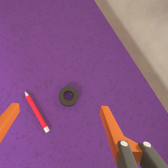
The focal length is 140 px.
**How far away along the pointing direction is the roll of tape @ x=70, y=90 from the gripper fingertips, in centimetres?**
Still 26.8 centimetres.

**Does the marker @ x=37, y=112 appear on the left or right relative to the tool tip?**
Looks like left.

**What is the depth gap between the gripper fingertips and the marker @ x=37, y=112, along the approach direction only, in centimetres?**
22.2 centimetres in the pointing direction.

